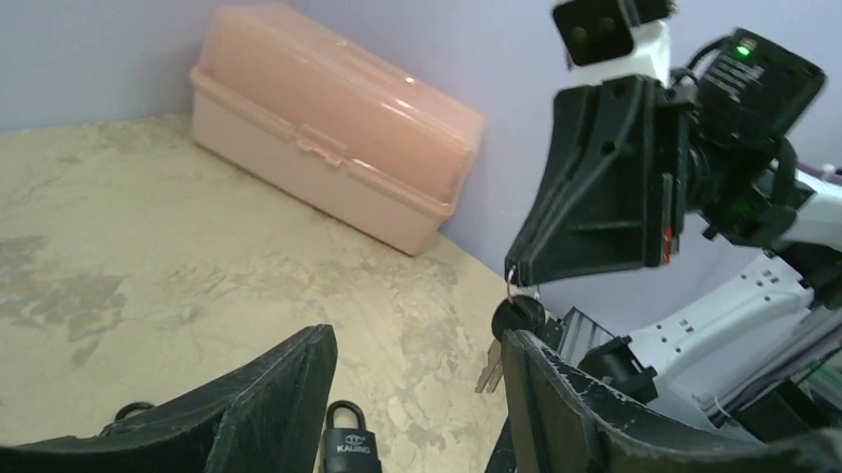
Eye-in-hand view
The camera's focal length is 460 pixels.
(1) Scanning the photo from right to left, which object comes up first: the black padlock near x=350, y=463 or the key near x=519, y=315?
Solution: The key
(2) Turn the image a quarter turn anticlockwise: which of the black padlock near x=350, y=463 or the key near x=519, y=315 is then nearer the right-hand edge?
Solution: The black padlock
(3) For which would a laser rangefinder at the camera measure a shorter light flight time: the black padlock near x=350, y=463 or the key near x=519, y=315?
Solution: The key
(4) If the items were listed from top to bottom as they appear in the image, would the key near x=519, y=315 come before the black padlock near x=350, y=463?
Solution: Yes
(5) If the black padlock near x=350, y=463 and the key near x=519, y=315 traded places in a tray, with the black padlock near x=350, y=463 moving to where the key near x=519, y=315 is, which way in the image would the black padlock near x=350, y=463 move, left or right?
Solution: Right
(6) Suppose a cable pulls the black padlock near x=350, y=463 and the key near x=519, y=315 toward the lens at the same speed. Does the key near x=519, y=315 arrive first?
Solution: Yes
